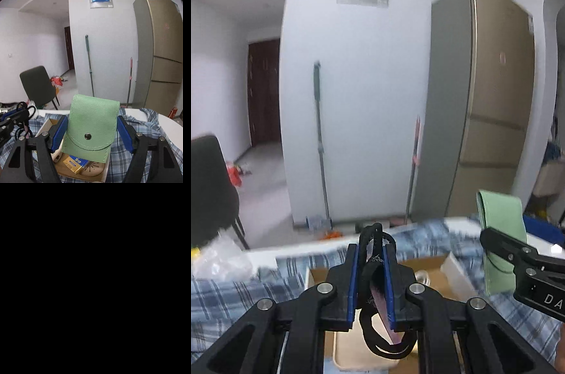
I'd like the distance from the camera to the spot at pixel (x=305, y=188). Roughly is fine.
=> 1329 mm.
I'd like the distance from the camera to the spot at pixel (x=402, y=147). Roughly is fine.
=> 1367 mm.
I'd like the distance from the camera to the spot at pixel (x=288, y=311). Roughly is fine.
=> 60 mm.
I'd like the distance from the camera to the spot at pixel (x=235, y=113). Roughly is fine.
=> 2539 mm.
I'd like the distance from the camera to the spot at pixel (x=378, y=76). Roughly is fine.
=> 1107 mm.
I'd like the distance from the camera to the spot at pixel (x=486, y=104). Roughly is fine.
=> 823 mm.
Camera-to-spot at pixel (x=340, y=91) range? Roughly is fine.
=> 1100 mm.
